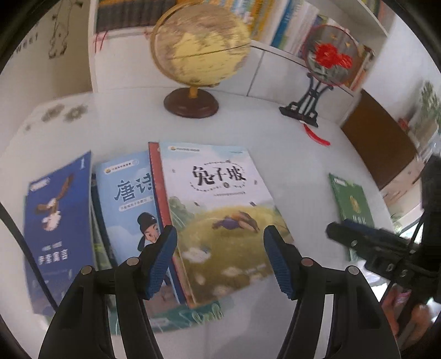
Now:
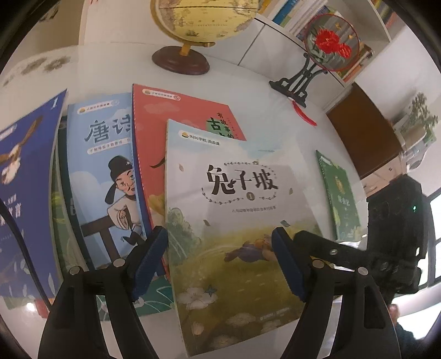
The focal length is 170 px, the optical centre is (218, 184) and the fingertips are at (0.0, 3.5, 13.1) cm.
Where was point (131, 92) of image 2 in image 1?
[148, 151]
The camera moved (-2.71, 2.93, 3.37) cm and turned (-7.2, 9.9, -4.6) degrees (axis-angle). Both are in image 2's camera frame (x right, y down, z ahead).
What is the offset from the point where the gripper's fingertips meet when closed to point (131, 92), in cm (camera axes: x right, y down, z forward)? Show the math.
Same point in image 1: (148, 151)
Lens distortion: too large to triangulate
Depth ≈ 17.7 cm
Right of the camera ≈ -11.3 cm
Down from the camera ≈ -11.9 cm
Offset = (right, down, depth) - fingertips = (-11.3, -11.9, 17.7) - (0.0, 3.5, 13.1) = (-11.3, -15.4, 4.6) cm
Between the fingers? no
